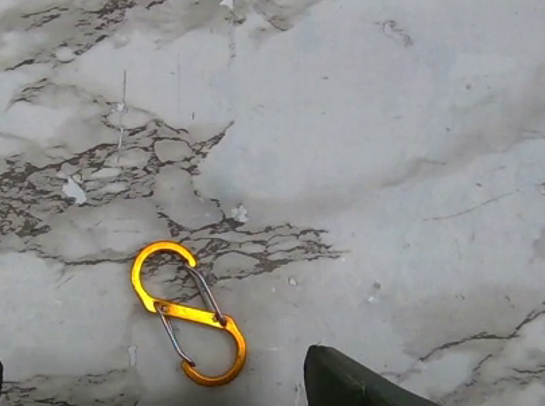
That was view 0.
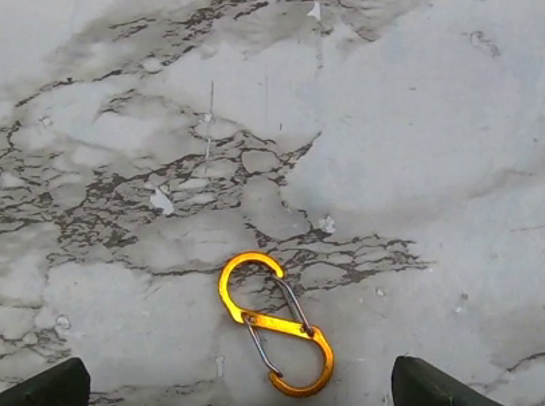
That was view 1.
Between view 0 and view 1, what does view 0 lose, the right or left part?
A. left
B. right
A.
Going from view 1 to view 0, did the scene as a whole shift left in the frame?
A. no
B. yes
B.
